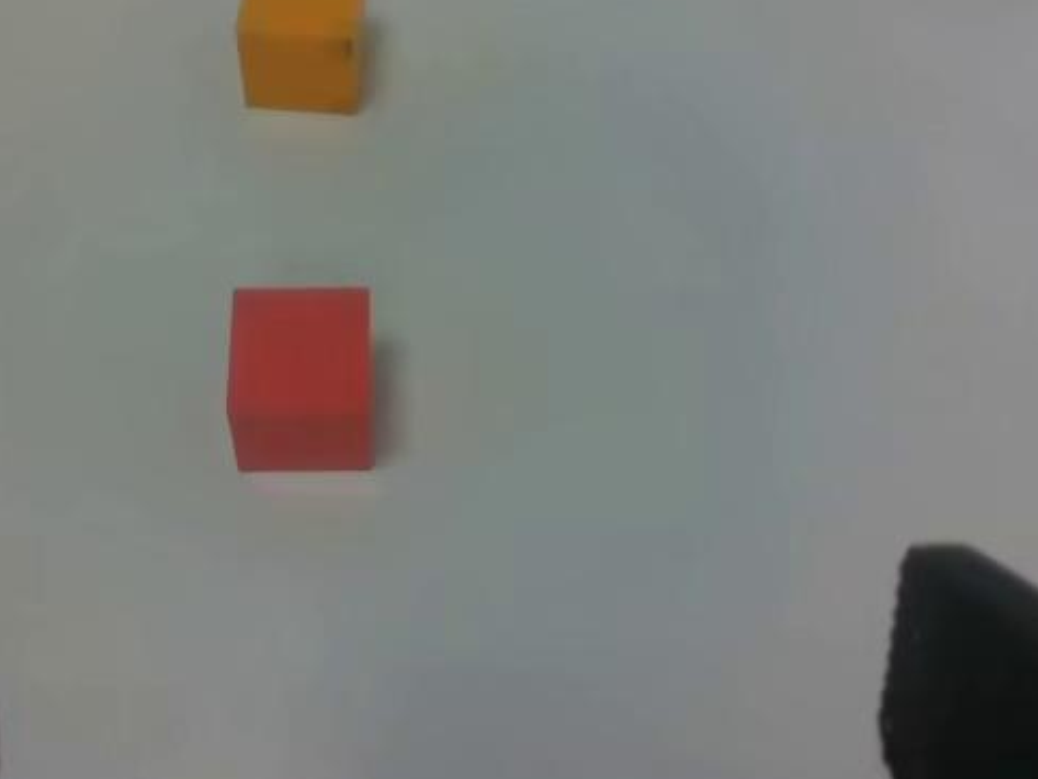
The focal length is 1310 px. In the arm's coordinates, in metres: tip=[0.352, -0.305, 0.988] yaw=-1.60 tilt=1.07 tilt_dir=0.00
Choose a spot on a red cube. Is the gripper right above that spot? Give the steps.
Red cube: pixel (301, 378)
Going straight down, the gripper lands: below the picture
Error right in the picture: about -0.026 m
Error up in the picture: about 0.158 m
Picture right, in the arm's axes = (cos(yaw), sin(yaw)) = (cos(-1.60), sin(-1.60)) = (-0.029, -1.000)
Picture up, in the arm's axes = (-sin(yaw), cos(yaw)) = (1.000, -0.029)
Move = error right * picture right + error up * picture up = -0.026 * (-0.029, -1.000) + 0.158 * (1.000, -0.029) = (0.159, 0.021) m
Goal = tip + move = (0.352, -0.305) + (0.159, 0.021) = (0.511, -0.284) m
Length of the move = sqrt(0.159^2 + 0.021^2) = 0.160 m
Lined up (within 0.02 m)? 0.160 >= 0.02, so no
